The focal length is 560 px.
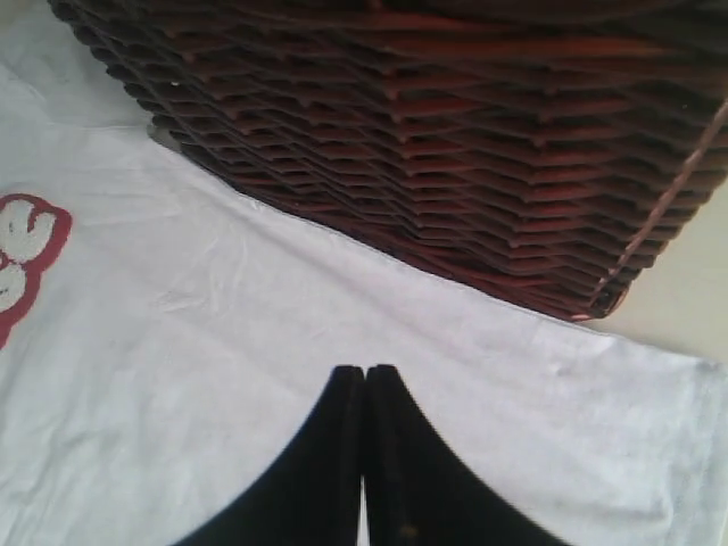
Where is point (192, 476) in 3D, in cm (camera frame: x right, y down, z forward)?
(-9.2, 12.3, 30.7)

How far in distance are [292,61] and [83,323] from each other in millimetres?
249

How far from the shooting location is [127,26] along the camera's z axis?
0.735 ft

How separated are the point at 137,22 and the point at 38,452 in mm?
253

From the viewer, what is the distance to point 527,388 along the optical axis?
29.3 cm

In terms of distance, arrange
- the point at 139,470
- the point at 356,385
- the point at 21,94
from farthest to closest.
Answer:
the point at 21,94 → the point at 139,470 → the point at 356,385

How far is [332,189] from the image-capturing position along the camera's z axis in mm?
288

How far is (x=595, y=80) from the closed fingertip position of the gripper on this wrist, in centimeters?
9.2

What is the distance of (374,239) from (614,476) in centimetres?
16.9

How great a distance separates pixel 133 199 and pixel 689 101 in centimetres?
34.1

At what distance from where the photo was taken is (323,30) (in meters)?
0.159

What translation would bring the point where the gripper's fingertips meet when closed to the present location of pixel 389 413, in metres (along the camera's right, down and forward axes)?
(0.003, -0.006, -0.026)

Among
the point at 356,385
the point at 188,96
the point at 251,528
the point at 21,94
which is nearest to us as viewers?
the point at 251,528

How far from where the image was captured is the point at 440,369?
11.98 inches

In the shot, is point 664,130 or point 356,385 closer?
point 356,385

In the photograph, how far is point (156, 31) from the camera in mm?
208

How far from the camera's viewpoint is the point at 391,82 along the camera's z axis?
16.2cm

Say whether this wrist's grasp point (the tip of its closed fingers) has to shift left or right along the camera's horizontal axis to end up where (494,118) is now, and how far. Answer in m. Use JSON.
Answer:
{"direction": "right", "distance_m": 0.037}

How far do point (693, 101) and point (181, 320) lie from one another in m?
0.292

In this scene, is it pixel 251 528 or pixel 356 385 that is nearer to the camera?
pixel 251 528

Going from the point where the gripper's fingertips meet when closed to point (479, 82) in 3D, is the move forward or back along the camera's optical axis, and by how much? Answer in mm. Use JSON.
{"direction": "forward", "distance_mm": 30}

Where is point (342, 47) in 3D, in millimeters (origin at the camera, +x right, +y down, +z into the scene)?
(-5, -58, 161)

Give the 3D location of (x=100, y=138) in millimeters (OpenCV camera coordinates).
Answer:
(-188, -80, 408)

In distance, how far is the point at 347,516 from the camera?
0.066 m

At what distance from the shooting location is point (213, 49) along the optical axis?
7.71 inches

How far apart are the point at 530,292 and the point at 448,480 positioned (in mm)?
227

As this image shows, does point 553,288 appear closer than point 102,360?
Yes
